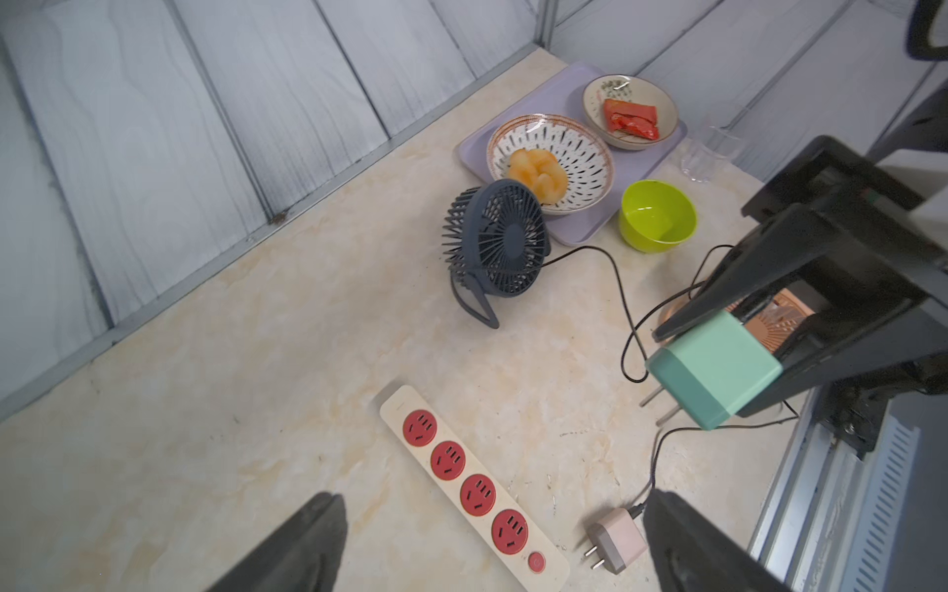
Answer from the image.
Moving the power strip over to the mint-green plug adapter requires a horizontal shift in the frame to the right.
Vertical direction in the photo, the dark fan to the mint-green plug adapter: down.
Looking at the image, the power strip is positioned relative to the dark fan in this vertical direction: down.
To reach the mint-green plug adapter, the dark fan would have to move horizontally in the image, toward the right.
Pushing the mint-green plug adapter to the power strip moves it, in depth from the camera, farther
